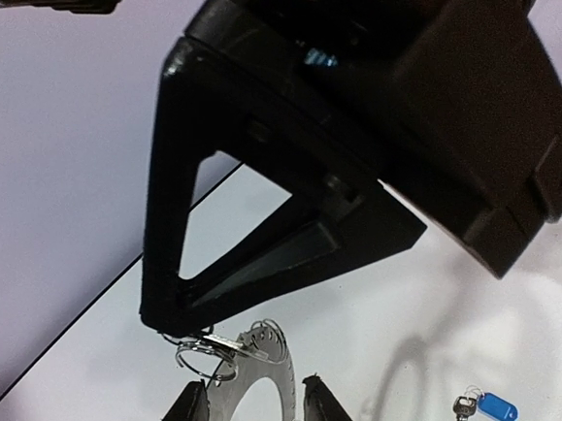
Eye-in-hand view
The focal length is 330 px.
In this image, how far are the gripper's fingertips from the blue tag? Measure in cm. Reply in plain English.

Distance is 31.3 cm.

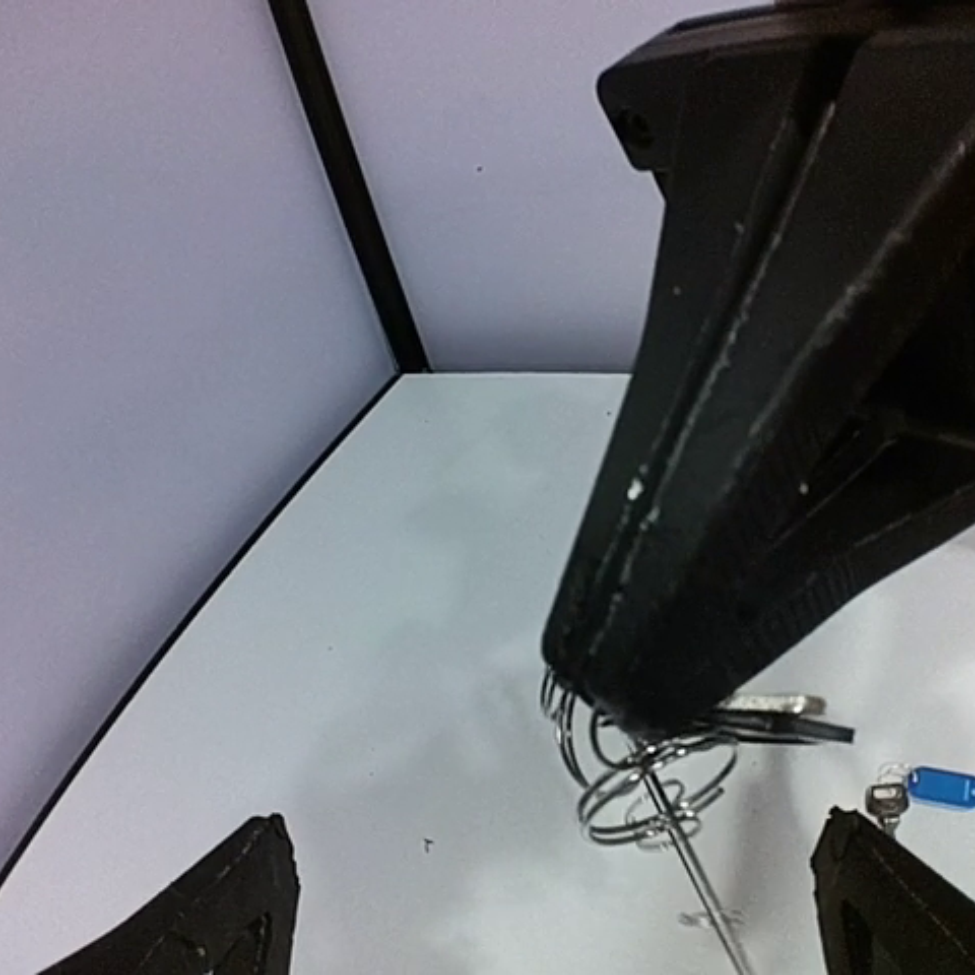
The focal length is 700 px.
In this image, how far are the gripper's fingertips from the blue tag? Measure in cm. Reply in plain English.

Distance is 33.8 cm.

